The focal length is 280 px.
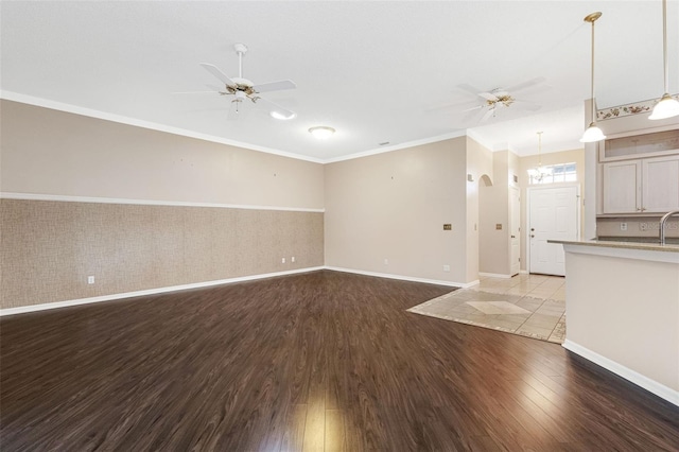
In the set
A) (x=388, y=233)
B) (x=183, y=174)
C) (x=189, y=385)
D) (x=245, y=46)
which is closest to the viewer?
(x=189, y=385)

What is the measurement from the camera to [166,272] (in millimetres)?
5270

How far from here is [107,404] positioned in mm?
1917

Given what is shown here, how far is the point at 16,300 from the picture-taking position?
3.95m

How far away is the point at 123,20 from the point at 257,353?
3.36 m

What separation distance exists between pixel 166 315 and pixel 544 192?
854cm

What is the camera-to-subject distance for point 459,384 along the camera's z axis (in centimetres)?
216

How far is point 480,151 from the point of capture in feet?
20.2

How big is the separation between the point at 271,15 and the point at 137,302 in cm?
460

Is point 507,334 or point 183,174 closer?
point 507,334

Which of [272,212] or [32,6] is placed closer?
[32,6]

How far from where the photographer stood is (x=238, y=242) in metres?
6.29

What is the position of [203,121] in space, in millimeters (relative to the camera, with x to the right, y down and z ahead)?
(-2493, -1911, 5051)

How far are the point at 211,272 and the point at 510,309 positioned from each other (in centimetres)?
555

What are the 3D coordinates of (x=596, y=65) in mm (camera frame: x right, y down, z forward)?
(3052, -1907, 3277)

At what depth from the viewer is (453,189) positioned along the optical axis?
568 centimetres

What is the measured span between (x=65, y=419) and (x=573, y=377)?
12.2ft

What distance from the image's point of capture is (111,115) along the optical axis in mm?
4703

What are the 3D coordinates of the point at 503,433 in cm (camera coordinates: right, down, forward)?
(97, 123, 164)

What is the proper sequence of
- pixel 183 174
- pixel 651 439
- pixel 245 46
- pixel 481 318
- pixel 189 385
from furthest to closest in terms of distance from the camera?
pixel 183 174, pixel 481 318, pixel 245 46, pixel 189 385, pixel 651 439

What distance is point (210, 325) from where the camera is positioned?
3.48 meters

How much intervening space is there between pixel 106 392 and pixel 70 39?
11.1ft

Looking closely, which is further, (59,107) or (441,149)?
(441,149)
